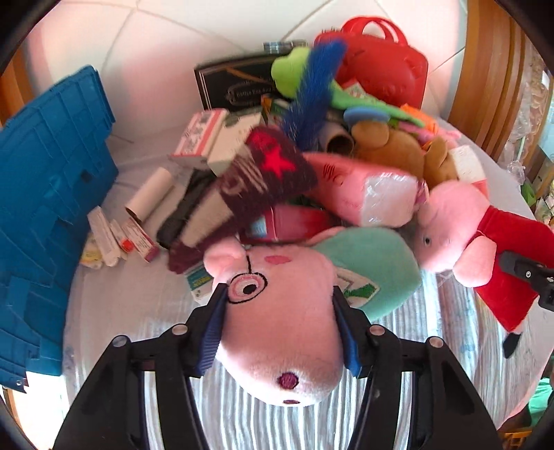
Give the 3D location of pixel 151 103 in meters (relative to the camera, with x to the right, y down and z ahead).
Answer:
(-0.371, -0.390, 0.464)

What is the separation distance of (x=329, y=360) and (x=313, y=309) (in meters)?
0.027

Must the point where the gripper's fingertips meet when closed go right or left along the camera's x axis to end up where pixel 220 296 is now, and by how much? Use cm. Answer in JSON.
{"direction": "left", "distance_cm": 2.9}

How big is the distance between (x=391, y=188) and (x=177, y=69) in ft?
1.987

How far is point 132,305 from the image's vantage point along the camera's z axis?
244 millimetres

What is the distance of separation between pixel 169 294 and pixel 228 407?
0.540 ft

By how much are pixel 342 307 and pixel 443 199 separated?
0.178m

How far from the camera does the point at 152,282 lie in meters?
0.264

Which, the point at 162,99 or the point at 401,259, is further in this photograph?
the point at 162,99

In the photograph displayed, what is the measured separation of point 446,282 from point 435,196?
14.2 cm

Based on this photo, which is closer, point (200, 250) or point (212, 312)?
point (212, 312)

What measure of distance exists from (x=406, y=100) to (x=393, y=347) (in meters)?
0.571

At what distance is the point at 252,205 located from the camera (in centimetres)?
13.7

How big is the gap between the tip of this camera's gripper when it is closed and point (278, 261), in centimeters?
1.8

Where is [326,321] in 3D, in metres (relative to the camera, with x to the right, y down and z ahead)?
(0.024, 0.042, 0.094)

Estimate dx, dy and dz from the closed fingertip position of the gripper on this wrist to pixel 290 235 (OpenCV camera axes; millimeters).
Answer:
(11, -34, 26)

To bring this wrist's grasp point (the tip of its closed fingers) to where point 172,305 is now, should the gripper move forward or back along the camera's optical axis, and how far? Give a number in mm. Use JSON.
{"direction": "forward", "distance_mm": 113}

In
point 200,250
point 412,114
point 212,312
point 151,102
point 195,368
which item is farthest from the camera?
point 151,102

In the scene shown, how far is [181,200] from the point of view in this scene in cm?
30.4

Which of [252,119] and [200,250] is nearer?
[200,250]

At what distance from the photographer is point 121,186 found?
0.406 m

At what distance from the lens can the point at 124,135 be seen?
51.8cm

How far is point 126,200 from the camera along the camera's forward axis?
14.64 inches

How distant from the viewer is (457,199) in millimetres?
159

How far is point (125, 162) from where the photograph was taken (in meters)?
0.435

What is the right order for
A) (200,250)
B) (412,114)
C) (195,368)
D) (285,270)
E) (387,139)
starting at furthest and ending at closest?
(412,114) > (387,139) > (200,250) > (285,270) > (195,368)

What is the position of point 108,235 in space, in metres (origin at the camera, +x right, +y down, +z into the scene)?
(-0.290, 0.002, 0.284)
